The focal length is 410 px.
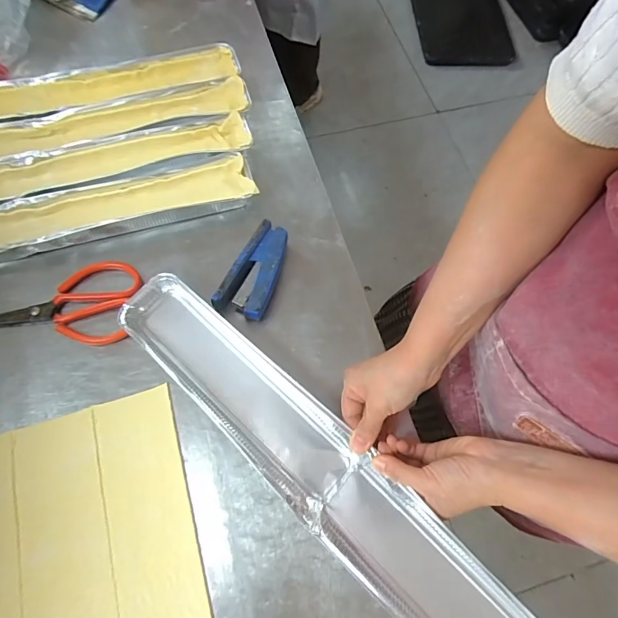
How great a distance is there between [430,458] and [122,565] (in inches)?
12.22

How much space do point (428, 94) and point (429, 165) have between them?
0.382m

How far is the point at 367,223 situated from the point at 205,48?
0.937m

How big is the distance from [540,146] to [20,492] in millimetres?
545

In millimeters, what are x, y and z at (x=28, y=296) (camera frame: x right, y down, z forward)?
(-326, -14, 478)

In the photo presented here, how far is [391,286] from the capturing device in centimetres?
137.0

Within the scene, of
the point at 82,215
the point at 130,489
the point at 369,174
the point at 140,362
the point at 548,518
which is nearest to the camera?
the point at 548,518

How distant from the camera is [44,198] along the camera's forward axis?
501mm

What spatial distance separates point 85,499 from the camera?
0.404 metres

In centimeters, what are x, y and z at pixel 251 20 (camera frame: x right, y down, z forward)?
(-9.5, -47.8, 68.1)

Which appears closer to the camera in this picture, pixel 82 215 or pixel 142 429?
pixel 142 429

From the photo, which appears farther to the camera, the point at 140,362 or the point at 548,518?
the point at 140,362

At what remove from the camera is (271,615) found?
1.234 ft

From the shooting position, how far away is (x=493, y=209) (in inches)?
12.60

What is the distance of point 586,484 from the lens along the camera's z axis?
30.6 centimetres

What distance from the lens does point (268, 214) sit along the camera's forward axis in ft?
1.756

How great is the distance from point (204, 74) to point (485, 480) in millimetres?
659

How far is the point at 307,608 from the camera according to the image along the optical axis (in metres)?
0.381

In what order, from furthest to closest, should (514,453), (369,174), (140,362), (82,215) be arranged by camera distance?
(369,174) > (82,215) > (140,362) > (514,453)

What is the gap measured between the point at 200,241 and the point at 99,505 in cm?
30.9

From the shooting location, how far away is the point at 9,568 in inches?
14.88

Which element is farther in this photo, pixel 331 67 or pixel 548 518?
pixel 331 67

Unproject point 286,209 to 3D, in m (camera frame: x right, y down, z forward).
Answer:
(-0.030, -0.130, 0.540)
